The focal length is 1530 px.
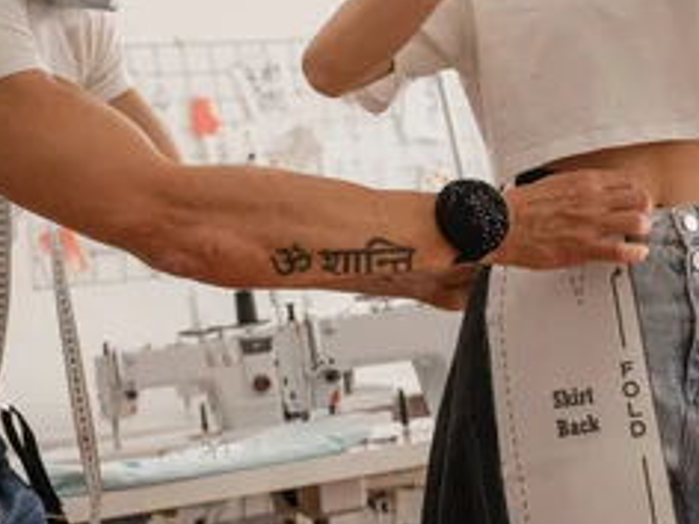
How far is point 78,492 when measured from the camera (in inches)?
105

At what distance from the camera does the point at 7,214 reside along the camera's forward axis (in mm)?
1391

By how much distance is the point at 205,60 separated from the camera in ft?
19.7

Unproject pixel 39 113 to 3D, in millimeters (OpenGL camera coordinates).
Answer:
(-242, 116, -1199)

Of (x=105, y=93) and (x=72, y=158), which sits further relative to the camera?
(x=105, y=93)

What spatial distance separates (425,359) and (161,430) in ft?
7.49

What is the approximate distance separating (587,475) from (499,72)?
41 centimetres

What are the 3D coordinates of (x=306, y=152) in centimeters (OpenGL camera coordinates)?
(-11, 28, -387)

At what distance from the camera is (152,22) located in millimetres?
5931

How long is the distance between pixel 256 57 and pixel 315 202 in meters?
4.91

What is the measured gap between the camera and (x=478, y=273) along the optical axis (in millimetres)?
1577

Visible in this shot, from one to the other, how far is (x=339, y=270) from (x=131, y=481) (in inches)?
56.7

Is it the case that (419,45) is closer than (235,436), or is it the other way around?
(419,45)

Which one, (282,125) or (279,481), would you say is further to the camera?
(282,125)

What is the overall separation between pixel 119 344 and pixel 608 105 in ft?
14.6

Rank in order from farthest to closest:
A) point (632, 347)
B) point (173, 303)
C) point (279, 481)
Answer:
point (173, 303) → point (279, 481) → point (632, 347)

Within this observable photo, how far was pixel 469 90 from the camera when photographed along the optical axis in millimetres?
1610

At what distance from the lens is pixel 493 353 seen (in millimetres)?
1494

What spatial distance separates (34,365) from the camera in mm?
5579

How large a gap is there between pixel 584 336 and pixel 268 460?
1.40 meters

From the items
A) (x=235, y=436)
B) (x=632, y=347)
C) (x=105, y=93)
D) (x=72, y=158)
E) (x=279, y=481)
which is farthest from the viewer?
(x=235, y=436)

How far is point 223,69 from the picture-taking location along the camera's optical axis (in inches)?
237

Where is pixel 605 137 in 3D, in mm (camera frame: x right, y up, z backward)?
(245, 119, -1453)
